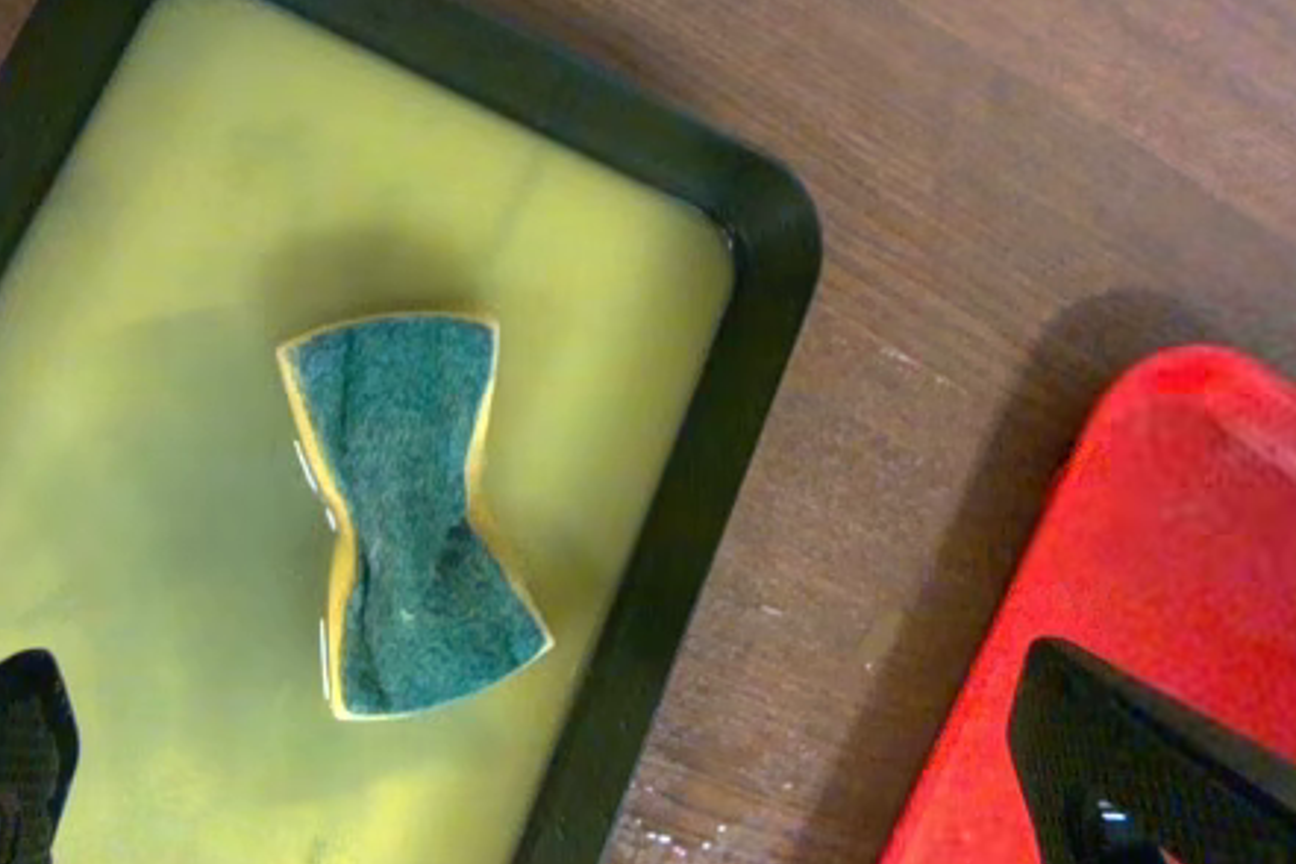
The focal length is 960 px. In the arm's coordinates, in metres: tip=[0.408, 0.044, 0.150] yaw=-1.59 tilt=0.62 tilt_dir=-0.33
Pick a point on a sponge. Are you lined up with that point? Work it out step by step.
Sponge: pixel (407, 512)
Spot straight below the gripper: (424, 576)
Error right in the image ≈ -0.004 m
Error up in the image ≈ 0.014 m
Image right, in the arm's axes = (cos(yaw), sin(yaw)) = (cos(-1.59), sin(-1.59)) = (-0.019, -1.000)
Image up, in the arm's axes = (-sin(yaw), cos(yaw)) = (1.000, -0.019)
Move = error right * image right + error up * image up = -0.004 * (-0.019, -1.000) + 0.014 * (1.000, -0.019) = (0.014, 0.004) m
New position = tip + move = (0.408, 0.044) + (0.014, 0.004) = (0.422, 0.048) m
Length of the move = sqrt(0.014^2 + 0.004^2) = 0.015 m
Lined up (within 0.02 m)? 0.015 < 0.02, so yes
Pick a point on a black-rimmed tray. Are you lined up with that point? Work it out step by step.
Black-rimmed tray: pixel (753, 301)
Spot straight below the gripper: (424, 576)
Error right in the image ≈ 0.087 m
Error up in the image ≈ 0.071 m
Image right, in the arm's axes = (cos(yaw), sin(yaw)) = (cos(-1.59), sin(-1.59)) = (-0.019, -1.000)
Image up, in the arm's axes = (-sin(yaw), cos(yaw)) = (1.000, -0.019)
Move = error right * image right + error up * image up = 0.087 * (-0.019, -1.000) + 0.071 * (1.000, -0.019) = (0.069, -0.088) m
New position = tip + move = (0.408, 0.044) + (0.069, -0.088) = (0.477, -0.044) m
Length of the move = sqrt(0.069^2 + (-0.088)^2) = 0.112 m
Lined up (within 0.02 m)? 0.112 >= 0.02, so no
